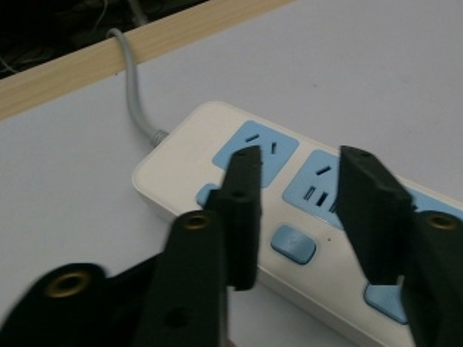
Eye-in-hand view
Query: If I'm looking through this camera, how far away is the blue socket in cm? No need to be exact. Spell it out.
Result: fifteen centimetres
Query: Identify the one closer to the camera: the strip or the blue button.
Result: the blue button
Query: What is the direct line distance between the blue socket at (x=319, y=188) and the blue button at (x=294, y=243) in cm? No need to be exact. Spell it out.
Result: three centimetres
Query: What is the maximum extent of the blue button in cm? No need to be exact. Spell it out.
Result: two centimetres
